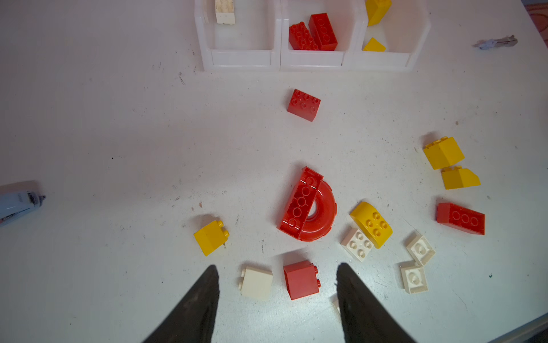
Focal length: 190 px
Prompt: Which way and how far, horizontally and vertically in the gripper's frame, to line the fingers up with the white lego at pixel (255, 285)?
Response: It's 26 mm to the left and 159 mm down.

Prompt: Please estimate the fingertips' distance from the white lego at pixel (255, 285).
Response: Distance from the fingertips to the white lego at pixel (255, 285): 190 mm.

